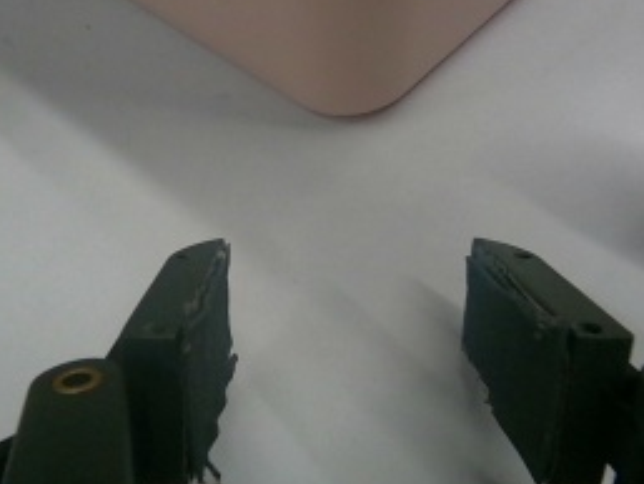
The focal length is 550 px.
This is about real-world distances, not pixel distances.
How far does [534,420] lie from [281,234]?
74mm

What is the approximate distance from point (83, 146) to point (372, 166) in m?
0.083

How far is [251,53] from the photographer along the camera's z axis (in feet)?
0.479

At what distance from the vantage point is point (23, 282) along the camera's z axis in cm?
13.2

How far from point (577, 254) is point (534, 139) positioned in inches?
1.33

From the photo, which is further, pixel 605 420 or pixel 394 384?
pixel 394 384

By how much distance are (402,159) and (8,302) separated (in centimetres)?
10.4

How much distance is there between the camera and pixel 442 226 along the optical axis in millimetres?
129

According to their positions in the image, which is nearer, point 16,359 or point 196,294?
point 196,294

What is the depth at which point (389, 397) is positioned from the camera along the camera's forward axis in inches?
4.32

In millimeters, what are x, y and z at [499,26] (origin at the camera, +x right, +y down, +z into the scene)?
(52, -63, 162)

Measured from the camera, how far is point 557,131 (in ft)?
0.460

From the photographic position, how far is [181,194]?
0.142 meters

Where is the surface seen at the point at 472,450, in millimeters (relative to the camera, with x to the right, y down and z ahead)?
(28, 39, 103)

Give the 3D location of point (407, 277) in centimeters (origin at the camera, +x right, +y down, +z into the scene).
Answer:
(1.9, 0.8, 12.3)

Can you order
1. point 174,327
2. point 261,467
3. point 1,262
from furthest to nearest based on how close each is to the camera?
1. point 1,262
2. point 261,467
3. point 174,327

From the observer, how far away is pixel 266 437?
0.108 metres

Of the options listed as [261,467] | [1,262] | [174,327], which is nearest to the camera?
[174,327]

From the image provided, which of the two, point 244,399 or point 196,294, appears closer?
point 196,294

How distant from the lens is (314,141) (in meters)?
0.146

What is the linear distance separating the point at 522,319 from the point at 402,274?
0.048m

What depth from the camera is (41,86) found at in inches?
6.67

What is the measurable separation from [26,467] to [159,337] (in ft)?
0.067
